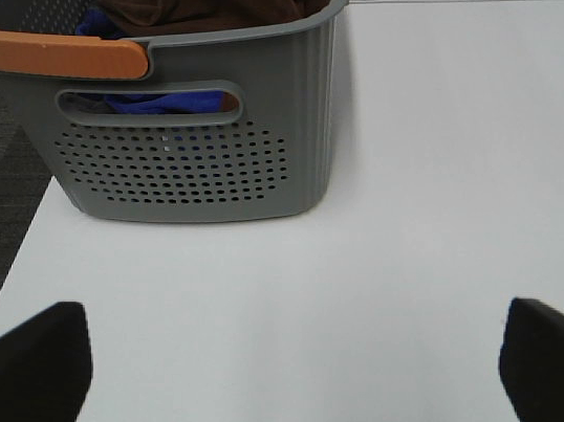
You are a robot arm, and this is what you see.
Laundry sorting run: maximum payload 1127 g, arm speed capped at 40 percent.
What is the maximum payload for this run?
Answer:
1127 g
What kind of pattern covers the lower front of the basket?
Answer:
Rows of small holes
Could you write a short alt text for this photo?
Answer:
A grey basket holding fabric sits on a white surface, with dark gripper fingers at the photo's edges.
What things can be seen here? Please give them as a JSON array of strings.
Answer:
["grey basket", "orange handle", "blue cloth", "brown cloth", "white surface", "dark gripper fingers"]
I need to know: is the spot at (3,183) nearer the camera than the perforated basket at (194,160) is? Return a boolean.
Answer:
false
